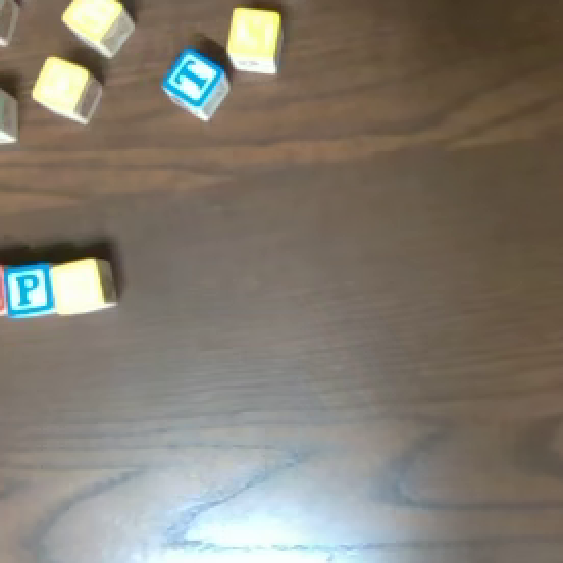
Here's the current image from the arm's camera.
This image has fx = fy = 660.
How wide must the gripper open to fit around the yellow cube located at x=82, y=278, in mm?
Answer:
35 millimetres
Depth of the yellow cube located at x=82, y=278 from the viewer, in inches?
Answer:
16.2 inches
